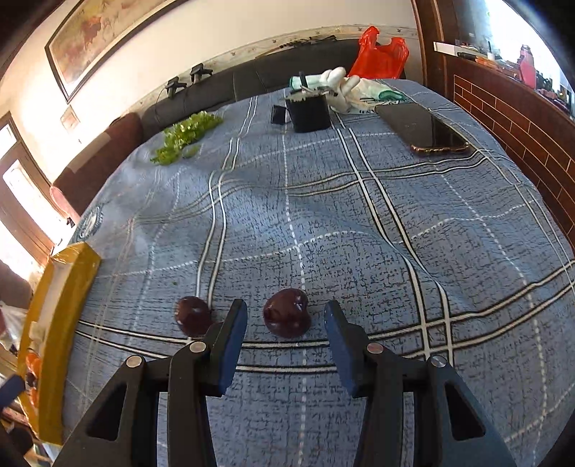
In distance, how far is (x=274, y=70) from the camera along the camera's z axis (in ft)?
3.327

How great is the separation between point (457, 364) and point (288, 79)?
56.81 inches

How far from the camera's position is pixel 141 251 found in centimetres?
22.0

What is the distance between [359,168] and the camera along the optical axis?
0.648ft

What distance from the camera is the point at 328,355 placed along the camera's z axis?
0.370 feet

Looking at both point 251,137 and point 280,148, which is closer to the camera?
point 280,148

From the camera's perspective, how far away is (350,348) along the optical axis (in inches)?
3.08

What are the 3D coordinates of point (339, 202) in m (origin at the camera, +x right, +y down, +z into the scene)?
(0.047, -0.039, 0.181)

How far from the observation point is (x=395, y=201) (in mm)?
156

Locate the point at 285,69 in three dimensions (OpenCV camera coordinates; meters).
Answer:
(0.008, -1.077, 1.004)

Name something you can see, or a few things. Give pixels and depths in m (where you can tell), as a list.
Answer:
- yellow box (61, 305)
- black box (311, 113): 0.255 m
- red bag (381, 54)
- phone (424, 131): 0.192 m
- dark plum (286, 318): 0.115 m

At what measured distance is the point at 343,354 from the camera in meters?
0.081

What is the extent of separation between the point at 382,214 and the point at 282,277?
90 millimetres

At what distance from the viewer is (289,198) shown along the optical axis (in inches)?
6.94

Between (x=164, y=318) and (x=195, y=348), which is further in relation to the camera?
(x=164, y=318)

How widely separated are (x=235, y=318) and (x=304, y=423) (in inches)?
2.80

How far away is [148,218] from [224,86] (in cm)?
129.3

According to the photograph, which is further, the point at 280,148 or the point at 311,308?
the point at 280,148
